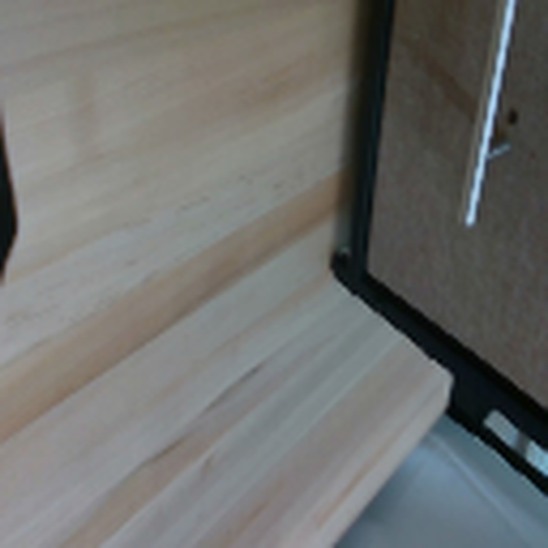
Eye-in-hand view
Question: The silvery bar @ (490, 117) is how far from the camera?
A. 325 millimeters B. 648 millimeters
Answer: A

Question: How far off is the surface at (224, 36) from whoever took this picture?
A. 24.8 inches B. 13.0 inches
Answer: B

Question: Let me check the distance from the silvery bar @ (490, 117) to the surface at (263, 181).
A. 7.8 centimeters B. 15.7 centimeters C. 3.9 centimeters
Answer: B

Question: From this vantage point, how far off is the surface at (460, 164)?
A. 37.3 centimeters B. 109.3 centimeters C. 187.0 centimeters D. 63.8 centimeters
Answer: A

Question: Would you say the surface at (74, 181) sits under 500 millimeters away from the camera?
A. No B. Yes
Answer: B

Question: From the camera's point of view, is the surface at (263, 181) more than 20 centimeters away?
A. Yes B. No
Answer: A

